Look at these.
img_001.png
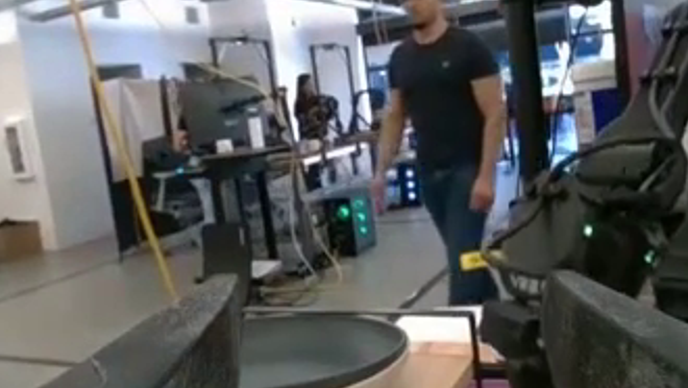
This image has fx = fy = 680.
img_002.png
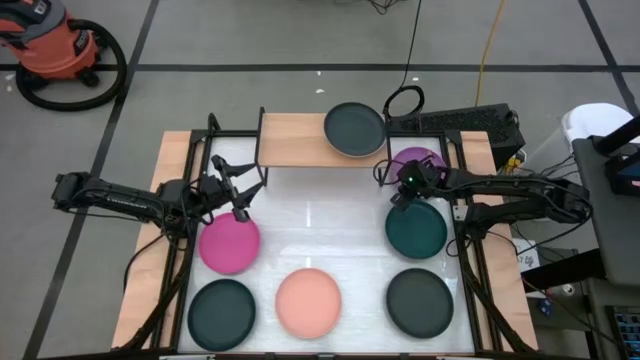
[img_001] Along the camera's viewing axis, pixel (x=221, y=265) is 395.6 cm out.
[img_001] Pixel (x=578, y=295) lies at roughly 9.3 cm from the camera.
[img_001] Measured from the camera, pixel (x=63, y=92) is 549.0 cm away.
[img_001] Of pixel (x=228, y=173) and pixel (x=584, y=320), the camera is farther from pixel (x=228, y=173).
